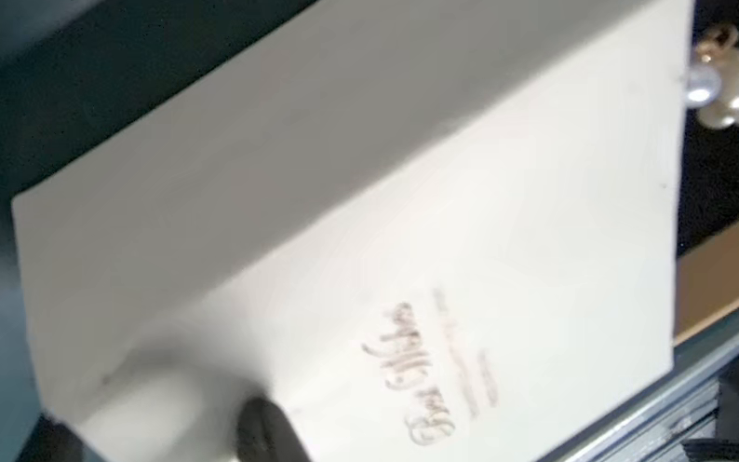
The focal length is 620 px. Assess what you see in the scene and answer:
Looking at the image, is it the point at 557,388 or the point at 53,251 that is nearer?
the point at 53,251

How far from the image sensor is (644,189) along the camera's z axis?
0.12 m

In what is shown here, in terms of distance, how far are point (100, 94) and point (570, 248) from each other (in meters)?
0.08

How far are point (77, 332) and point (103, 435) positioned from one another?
1.3 cm

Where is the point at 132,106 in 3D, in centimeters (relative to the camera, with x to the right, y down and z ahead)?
(-4.0, -1.9, 10.0)

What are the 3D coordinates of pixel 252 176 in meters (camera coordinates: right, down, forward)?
(-0.017, -0.007, 0.092)

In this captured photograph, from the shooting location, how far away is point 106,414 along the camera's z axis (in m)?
0.08

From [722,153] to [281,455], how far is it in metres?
0.15

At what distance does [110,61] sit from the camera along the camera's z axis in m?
0.09

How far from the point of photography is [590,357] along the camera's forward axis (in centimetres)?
14.4

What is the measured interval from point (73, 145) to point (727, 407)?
29.8 cm

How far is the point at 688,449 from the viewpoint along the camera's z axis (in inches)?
13.39

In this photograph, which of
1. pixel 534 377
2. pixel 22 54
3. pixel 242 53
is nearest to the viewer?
pixel 22 54

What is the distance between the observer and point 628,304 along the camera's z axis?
13.8cm

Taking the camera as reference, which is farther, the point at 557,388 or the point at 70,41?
the point at 557,388

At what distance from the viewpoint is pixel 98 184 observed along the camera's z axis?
0.317 ft

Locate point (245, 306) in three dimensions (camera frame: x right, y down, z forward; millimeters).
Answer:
(-17, 10, 88)

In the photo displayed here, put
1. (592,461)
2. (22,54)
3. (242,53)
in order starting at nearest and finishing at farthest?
(22,54), (242,53), (592,461)

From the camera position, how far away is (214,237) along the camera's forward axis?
8.8 centimetres

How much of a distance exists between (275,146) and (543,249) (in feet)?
0.15

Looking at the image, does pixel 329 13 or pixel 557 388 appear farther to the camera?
pixel 557 388

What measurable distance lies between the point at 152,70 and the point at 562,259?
0.239 ft

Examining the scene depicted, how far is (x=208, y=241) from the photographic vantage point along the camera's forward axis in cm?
8.8
